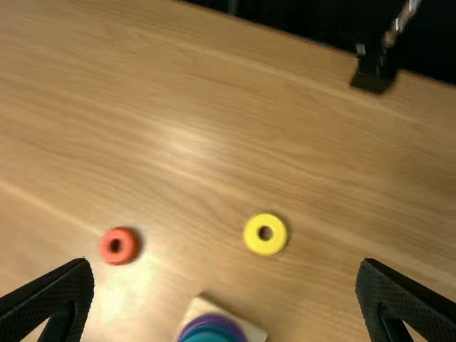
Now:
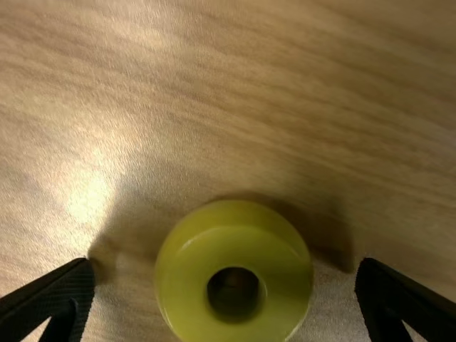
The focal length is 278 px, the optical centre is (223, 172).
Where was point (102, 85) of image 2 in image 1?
[232, 181]
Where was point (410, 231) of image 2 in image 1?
[319, 227]
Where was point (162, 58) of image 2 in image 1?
[248, 176]
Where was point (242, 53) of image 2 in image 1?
[268, 175]
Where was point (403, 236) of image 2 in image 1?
[317, 228]
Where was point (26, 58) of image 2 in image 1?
[214, 174]
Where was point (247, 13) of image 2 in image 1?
[270, 166]
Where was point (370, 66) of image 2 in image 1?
[302, 180]
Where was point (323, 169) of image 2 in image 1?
[291, 206]
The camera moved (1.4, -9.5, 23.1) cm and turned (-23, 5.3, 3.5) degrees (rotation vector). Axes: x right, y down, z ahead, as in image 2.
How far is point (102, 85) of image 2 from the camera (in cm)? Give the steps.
Match in image 1: (232, 181)
Lens distortion: small
Without the rotation = (232, 181) rotated by (23, -5.3, -3.5) degrees = (203, 65)
Parallax in x = 203 - 102 = 101 px
Pixels from centre = 203 - 223 = -20 px
Depth = (focal length · move right - pixels from centre · move ahead) / parallax = (278 · 1.4 - (-20) · 23.1) / 101 = (389.2 - (-462)) / 101 = 851.2 / 101 = 8.4 cm
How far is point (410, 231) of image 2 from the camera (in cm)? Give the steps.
Match in image 1: (319, 227)
Lens distortion: small
Without the rotation = (319, 227) rotated by (23, -5.3, -3.5) degrees = (291, 109)
Parallax in y = 109 - 231 = -122 px
Pixels from centre = 109 - 172 = -63 px
Depth = (focal length · move down - pixels from centre · move ahead) / parallax = (278 · (-9.5) - (-63) · 23.1) / (-122) = (-2641 - (-1455.3)) / (-122) = -1185.7 / (-122) = 9.7 cm
